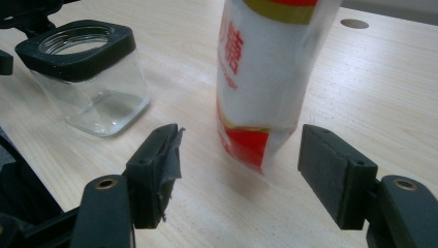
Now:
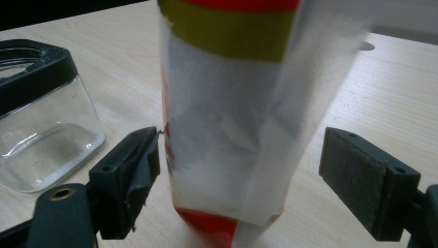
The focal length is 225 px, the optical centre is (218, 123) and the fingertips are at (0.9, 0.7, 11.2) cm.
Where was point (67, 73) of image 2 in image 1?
[130, 46]
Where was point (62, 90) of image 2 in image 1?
[128, 59]
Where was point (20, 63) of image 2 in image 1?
[90, 38]
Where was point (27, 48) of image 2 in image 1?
[96, 26]
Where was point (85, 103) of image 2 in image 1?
[138, 71]
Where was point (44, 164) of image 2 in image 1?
[107, 119]
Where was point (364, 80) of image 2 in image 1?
[357, 53]
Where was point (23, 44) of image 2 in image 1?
[92, 24]
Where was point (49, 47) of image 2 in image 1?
[113, 25]
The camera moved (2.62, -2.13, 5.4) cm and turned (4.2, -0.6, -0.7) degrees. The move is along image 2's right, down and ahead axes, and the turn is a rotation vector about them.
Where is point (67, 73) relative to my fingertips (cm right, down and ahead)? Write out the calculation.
Same point in image 1: (130, 46)
Lens distortion: small
Corrected for the turn = (130, 46) rotated by (-4.2, 0.6, 0.7) degrees = (135, 63)
Parallax in x = 135 - 67 = 68 px
Pixels from centre = 135 - 218 = -83 px
Depth = (focal length × move right - pixels from centre × move ahead) / parallax = (225 × 2.62 - (-83) × 5.4) / 68 = (589.5 - (-448.2)) / 68 = 1037.7 / 68 = 15.3 cm
Right of the camera = (x - centre x) × depth / focal length = (67 - 218) × 15.3 / 225 = -10.3 cm
Down from the camera = (y - centre y) × depth / focal length = (73 - 123) × 15.3 / 225 = -3.4 cm
From the fingertips = (right, down, depth) - fingertips = (-10.3, -3.4, 15.3) - (0.9, 0.7, 11.2) = (-11.2, -4.1, 4.1) cm
Between the fingers? no
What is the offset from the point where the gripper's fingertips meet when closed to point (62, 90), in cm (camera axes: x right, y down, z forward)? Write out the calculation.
Same point in image 1: (128, 59)
Lens distortion: small
Corrected for the turn = (128, 59) rotated by (-4.2, 0.6, 0.7) degrees = (133, 76)
Parallax in x = 133 - 62 = 71 px
Pixels from centre = 133 - 218 = -85 px
Depth = (focal length × move right - pixels from centre × move ahead) / parallax = (225 × 2.62 - (-85) × 5.4) / 71 = (589.5 - (-459)) / 71 = 1048.5 / 71 = 14.8 cm
Right of the camera = (x - centre x) × depth / focal length = (62 - 218) × 14.8 / 225 = -10.3 cm
Down from the camera = (y - centre y) × depth / focal length = (90 - 123) × 14.8 / 225 = -2.2 cm
From the fingertips = (right, down, depth) - fingertips = (-10.3, -2.2, 14.8) - (0.9, 0.7, 11.2) = (-11.2, -2.9, 3.6) cm
Between the fingers? no
